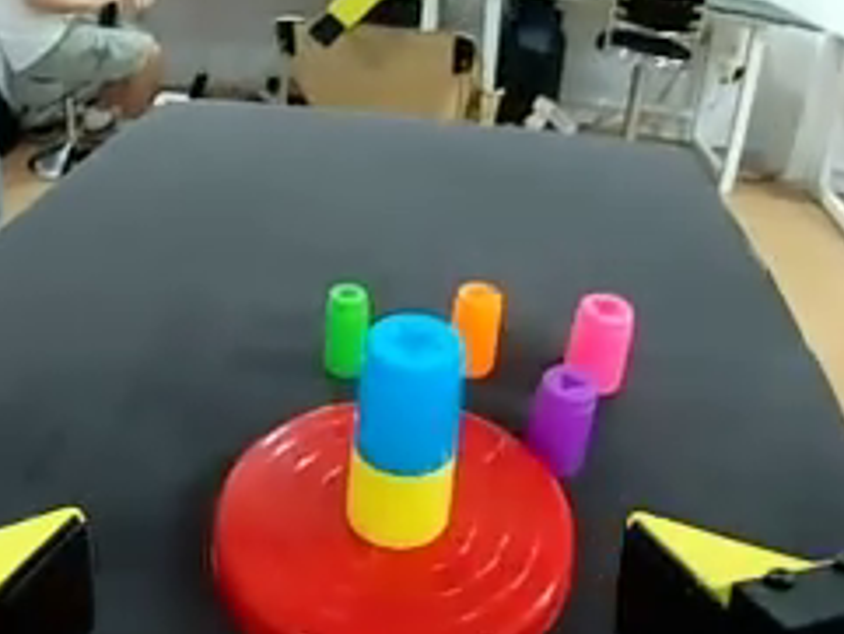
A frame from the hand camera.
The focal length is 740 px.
Under the convention that brightness falls off with distance from the lens in a depth image, which object shows up more brightly, the pink cylinder at (604,327) or the blue cylinder at (414,362)?
the blue cylinder
Suppose the wrist-camera picture is spun 180 degrees. Of the pink cylinder at (604,327) or the yellow cylinder at (400,516), which ends up closer to the image's bottom?
the pink cylinder
Should I tell a person facing the camera to turn to their left from the pink cylinder at (604,327) to find the blue cylinder at (414,362)?
no
For someone standing across from the camera and looking straight back at it, is the blue cylinder at (414,362) to the left or right of the pink cylinder at (604,327)?
right
With view-space z negative in front of the camera, would the yellow cylinder at (400,516) or the green cylinder at (344,306) have a z of greater magnitude? Answer the yellow cylinder at (400,516) or the green cylinder at (344,306).
the green cylinder
